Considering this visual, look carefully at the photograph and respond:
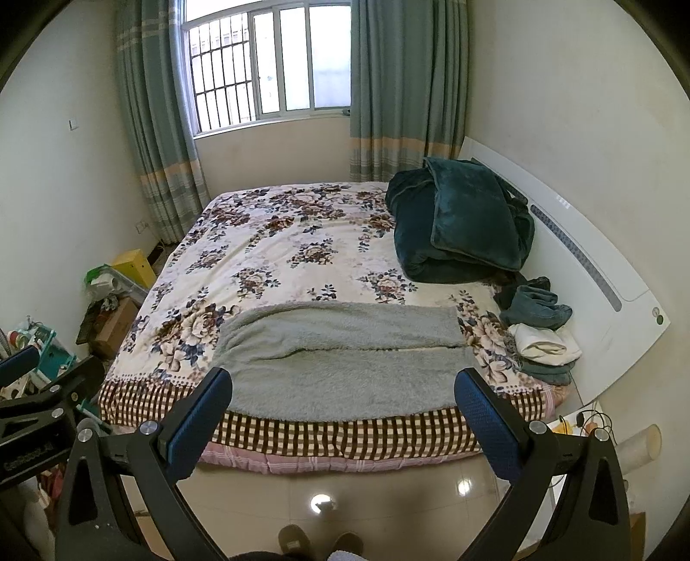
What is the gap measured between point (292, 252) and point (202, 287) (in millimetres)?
463

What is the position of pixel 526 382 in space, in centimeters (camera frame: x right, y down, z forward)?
(63.8, 31.8, 72.6)

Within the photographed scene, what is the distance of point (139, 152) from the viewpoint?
154.0 cm

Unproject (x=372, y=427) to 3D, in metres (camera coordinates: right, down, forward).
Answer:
(0.081, 0.377, 0.665)

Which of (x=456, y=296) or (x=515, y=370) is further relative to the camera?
(x=456, y=296)

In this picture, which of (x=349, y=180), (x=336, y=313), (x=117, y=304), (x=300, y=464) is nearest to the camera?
(x=300, y=464)

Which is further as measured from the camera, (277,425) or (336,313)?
(336,313)

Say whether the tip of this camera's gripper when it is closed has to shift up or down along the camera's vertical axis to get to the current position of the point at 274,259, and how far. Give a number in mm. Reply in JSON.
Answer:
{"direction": "up", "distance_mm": 189}

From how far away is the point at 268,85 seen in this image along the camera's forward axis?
162.3 centimetres

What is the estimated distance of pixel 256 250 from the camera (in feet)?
4.150

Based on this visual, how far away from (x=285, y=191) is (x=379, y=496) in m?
1.891

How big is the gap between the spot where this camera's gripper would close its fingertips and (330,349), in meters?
0.746

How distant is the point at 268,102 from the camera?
173.4 centimetres

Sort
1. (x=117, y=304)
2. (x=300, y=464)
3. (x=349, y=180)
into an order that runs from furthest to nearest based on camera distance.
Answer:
1. (x=349, y=180)
2. (x=117, y=304)
3. (x=300, y=464)

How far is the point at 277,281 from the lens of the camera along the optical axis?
1.115 metres

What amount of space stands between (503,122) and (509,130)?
0.278 ft

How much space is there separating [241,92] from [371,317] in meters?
2.159

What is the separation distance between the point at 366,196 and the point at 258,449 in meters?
1.513

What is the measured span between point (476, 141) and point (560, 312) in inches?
54.25

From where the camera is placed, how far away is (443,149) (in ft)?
5.748

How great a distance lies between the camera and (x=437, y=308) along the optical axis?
100.0 centimetres

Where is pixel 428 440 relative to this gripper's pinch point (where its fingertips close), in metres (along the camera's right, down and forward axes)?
(0.241, 0.387, 0.512)

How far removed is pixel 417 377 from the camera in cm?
77.1

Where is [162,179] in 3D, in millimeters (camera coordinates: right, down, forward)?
(-1598, -989, 1788)

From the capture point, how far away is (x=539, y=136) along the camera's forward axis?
873 mm

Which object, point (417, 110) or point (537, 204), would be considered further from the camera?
point (417, 110)

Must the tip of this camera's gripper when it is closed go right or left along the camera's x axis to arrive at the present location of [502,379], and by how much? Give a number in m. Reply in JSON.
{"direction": "right", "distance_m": 0.543}
